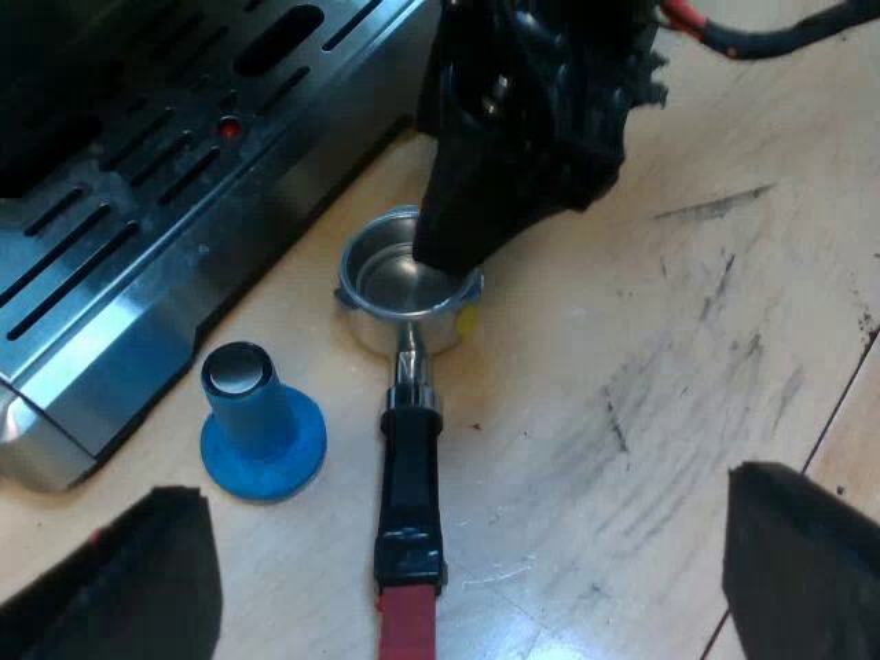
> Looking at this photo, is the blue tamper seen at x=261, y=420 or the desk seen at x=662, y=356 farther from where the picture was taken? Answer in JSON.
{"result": "desk"}
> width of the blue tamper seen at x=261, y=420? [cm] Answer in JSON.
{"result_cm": 5}
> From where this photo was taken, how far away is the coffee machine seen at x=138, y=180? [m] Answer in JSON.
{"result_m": 0.35}
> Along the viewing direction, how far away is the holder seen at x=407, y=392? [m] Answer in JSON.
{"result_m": 0.34}
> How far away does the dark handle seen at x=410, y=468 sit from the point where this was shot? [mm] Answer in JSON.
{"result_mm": 323}
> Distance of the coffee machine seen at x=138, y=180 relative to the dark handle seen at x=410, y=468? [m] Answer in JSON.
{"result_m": 0.17}
